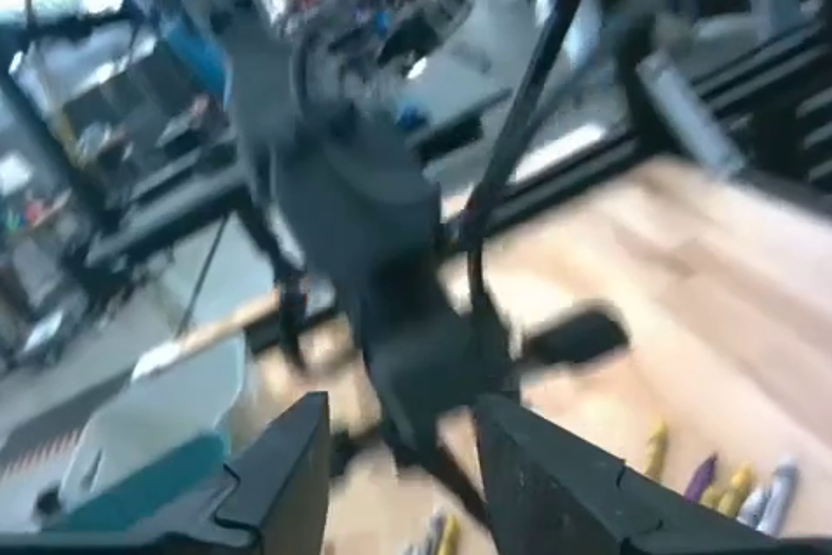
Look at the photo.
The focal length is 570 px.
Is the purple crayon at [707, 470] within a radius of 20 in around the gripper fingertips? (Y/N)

Y

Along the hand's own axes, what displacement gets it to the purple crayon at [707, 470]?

7.5 in to the right / 5.3 in down / 6.9 in forward

